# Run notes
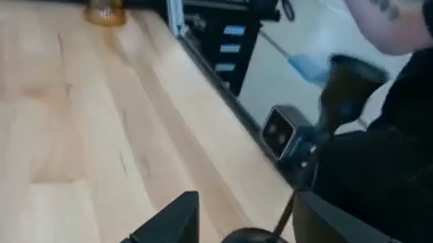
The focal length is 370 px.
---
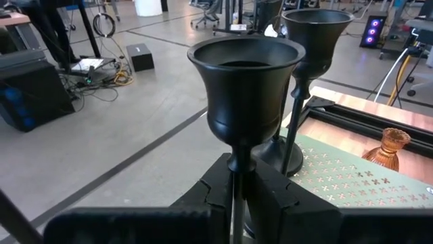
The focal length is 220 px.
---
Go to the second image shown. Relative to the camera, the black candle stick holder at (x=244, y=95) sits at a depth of 7.0 cm.
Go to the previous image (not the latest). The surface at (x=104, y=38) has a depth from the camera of 54.8 cm.
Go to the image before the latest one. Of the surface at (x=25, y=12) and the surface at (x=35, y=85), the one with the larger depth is the surface at (x=25, y=12).
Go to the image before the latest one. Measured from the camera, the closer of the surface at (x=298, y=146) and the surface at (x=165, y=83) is the surface at (x=298, y=146).
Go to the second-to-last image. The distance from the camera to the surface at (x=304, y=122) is 36.7 cm.
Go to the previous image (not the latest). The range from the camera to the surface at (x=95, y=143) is 35.1 cm.
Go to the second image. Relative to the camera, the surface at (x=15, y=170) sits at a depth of 156.8 cm.
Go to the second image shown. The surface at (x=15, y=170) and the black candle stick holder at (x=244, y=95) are 213.0 cm apart.
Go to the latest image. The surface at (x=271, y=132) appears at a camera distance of 8.3 cm.
